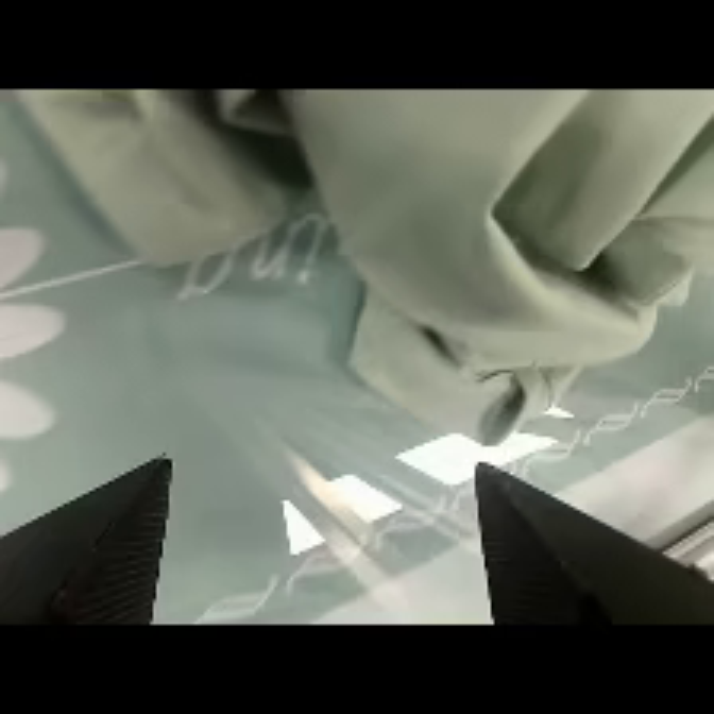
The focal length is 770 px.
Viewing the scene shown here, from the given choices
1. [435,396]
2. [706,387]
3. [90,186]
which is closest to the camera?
[90,186]

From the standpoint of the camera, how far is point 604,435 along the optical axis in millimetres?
323

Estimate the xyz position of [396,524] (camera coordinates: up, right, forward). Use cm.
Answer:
(-5.5, 2.3, 27.3)

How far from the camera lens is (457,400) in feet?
0.908

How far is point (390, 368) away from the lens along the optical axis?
10.22 inches

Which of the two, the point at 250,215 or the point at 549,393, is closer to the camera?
the point at 250,215

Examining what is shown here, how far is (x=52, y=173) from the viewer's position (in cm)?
19.6

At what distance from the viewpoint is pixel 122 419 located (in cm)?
21.5

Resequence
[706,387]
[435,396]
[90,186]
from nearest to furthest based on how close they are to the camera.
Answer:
[90,186]
[435,396]
[706,387]

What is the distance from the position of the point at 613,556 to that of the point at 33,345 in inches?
6.29

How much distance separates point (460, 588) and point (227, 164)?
181 millimetres

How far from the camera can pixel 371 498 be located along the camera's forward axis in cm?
26.5

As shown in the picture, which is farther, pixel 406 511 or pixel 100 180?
pixel 406 511

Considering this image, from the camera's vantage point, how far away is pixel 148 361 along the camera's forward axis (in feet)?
0.708

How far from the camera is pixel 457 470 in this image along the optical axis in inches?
11.14

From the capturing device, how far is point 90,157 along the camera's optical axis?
20.0 cm

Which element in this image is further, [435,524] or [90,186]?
[435,524]

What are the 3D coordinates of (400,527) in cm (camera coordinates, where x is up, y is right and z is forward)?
(-5.7, 2.4, 27.4)

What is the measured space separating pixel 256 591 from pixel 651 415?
0.639 feet

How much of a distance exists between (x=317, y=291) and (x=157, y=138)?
2.59 inches

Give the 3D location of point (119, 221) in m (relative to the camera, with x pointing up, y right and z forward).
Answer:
(0.040, -0.057, 0.206)

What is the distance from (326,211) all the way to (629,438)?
0.181 m
